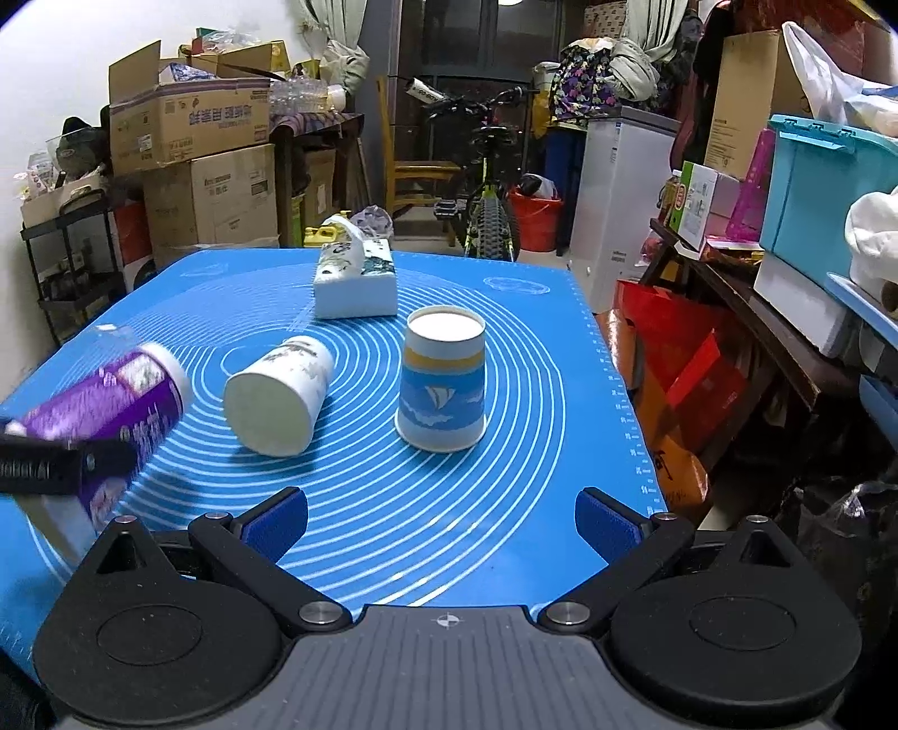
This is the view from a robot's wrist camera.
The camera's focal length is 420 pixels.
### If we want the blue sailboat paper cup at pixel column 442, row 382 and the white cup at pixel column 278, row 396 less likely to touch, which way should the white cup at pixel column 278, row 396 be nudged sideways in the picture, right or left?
left

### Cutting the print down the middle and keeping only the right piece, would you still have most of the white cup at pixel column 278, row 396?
no

